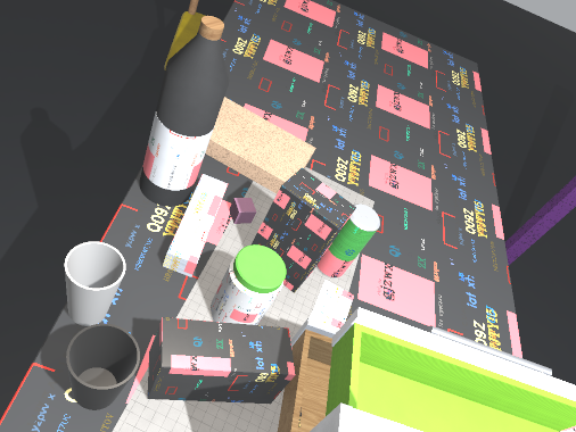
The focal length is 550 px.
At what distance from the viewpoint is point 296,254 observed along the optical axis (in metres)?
0.813

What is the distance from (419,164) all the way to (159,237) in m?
0.633

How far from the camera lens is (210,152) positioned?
3.246 feet

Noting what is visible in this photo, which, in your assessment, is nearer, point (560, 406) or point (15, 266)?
point (560, 406)

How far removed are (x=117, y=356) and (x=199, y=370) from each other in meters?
0.107

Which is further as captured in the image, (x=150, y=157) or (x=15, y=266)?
(x=15, y=266)

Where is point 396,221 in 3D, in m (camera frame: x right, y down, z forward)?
(0.208, 0.010, 1.066)

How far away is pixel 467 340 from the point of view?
2.073 feet

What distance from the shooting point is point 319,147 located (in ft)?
3.708

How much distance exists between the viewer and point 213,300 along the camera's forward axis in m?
0.773

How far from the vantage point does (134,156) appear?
83.41 inches

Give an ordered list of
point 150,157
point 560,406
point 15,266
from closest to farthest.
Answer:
point 560,406
point 150,157
point 15,266

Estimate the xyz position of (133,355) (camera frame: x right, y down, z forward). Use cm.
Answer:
(-17.7, 16.0, 62.0)

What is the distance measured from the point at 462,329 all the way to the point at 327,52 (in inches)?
30.69

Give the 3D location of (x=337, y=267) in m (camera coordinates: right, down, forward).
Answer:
(0.079, 0.083, 0.886)

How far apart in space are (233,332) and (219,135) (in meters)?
0.430

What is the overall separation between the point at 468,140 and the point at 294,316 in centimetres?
75.8

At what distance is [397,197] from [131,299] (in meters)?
0.590

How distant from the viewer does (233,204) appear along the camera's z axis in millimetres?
907

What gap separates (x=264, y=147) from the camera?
1009 mm

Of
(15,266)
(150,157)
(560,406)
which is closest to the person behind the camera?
(560,406)

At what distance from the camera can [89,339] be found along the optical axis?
2.041 feet
